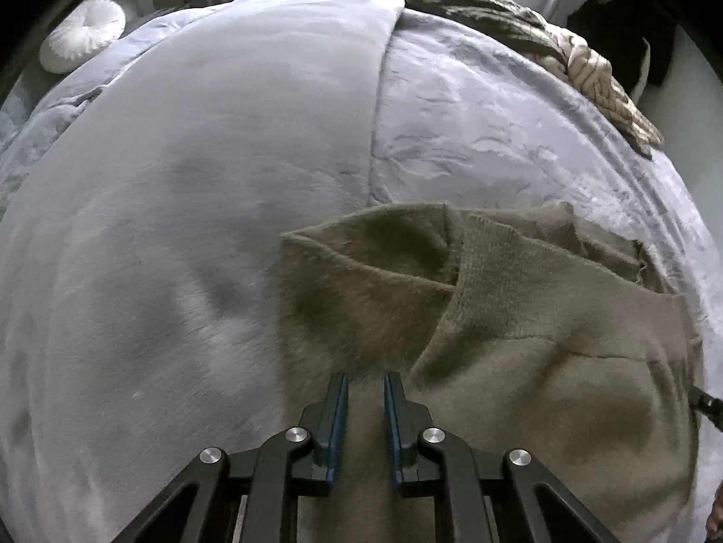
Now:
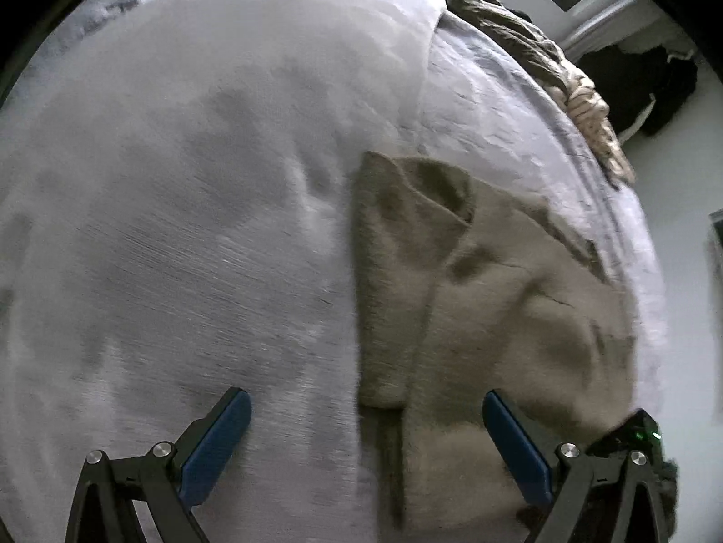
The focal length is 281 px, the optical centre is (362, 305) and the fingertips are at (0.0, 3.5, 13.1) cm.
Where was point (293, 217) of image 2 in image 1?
[190, 361]
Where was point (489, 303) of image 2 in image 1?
[481, 411]
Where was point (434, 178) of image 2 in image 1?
[395, 234]
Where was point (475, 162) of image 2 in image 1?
[461, 183]
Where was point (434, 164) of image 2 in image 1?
[391, 214]
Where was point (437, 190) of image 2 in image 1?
[403, 248]
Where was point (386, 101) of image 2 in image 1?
[316, 147]
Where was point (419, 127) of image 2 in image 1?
[371, 163]
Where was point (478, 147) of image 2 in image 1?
[462, 162]
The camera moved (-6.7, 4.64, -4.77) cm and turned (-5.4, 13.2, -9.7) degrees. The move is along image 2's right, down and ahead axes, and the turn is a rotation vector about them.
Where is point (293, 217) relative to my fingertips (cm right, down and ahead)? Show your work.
Same point in image 1: (190, 361)
Lens distortion: too large to triangulate
Estimated depth ≈ 14.8 cm
Right of the camera ≈ -3.9 cm
Down from the camera ≈ -4.9 cm
From the fingertips = (right, down, depth) - fingertips = (-3.9, -4.9, 14.8) - (0.0, 3.5, 13.1) = (-3.9, -8.4, 1.7) cm
Between the fingers? no
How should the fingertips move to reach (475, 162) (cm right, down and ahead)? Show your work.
Same point in image 1: (461, 183)
Lens distortion: too large to triangulate
Estimated depth ≈ 22.8 cm
Right of the camera ≈ 10.8 cm
Down from the camera ≈ -13.7 cm
From the fingertips = (right, down, depth) - fingertips = (10.8, -13.7, 22.8) - (0.0, 3.5, 13.1) = (10.8, -17.2, 9.7) cm
Between the fingers? no
